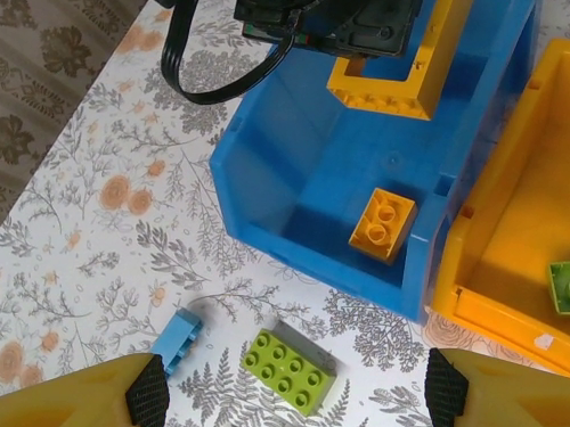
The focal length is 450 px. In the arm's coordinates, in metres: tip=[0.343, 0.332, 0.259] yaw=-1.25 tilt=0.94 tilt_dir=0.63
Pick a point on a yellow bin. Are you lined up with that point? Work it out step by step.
Yellow bin: at (493, 248)
Going straight down, the gripper lands at: (433, 397)
Error right in the picture: about 0.054 m
Error up in the picture: about 0.094 m
Picture right, in the arm's axes = (cos(yaw), sin(yaw)) = (cos(-1.25), sin(-1.25)) = (0.315, -0.949)
Picture up, in the arm's axes = (-sin(yaw), cos(yaw)) = (0.949, 0.315)
Move = error right * picture right + error up * picture up = 0.054 * (0.315, -0.949) + 0.094 * (0.949, 0.315) = (0.106, -0.022) m
New position = tip + move = (0.343, 0.332) + (0.106, -0.022) = (0.449, 0.310) m
Distance to move = sqrt(0.106^2 + (-0.022)^2) = 0.108 m
Lined up (within 0.02 m)? 0.108 >= 0.02, so no
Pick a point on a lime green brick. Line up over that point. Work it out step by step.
Lime green brick: at (290, 368)
Going straight down, the gripper lands at: (433, 397)
Error right in the picture: about -0.093 m
Error up in the picture: about 0.021 m
Picture right, in the arm's axes = (cos(yaw), sin(yaw)) = (cos(-1.25), sin(-1.25)) = (0.315, -0.949)
Picture up, in the arm's axes = (-sin(yaw), cos(yaw)) = (0.949, 0.315)
Move = error right * picture right + error up * picture up = -0.093 * (0.315, -0.949) + 0.021 * (0.949, 0.315) = (-0.009, 0.095) m
New position = tip + move = (0.343, 0.332) + (-0.009, 0.095) = (0.334, 0.427) m
Distance to move = sqrt((-0.009)^2 + 0.095^2) = 0.095 m
Lined up to begin with (within 0.02 m)? 0.095 >= 0.02, so no
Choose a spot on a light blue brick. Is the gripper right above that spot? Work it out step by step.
Light blue brick: at (179, 339)
Going straight down, the gripper lands at: (433, 397)
Error right in the picture: about -0.185 m
Error up in the picture: about 0.046 m
Picture right, in the arm's axes = (cos(yaw), sin(yaw)) = (cos(-1.25), sin(-1.25)) = (0.315, -0.949)
Picture up, in the arm's axes = (-sin(yaw), cos(yaw)) = (0.949, 0.315)
Move = error right * picture right + error up * picture up = -0.185 * (0.315, -0.949) + 0.046 * (0.949, 0.315) = (-0.015, 0.190) m
New position = tip + move = (0.343, 0.332) + (-0.015, 0.190) = (0.328, 0.522) m
Distance to move = sqrt((-0.015)^2 + 0.190^2) = 0.191 m
Lined up (within 0.02 m)? 0.191 >= 0.02, so no
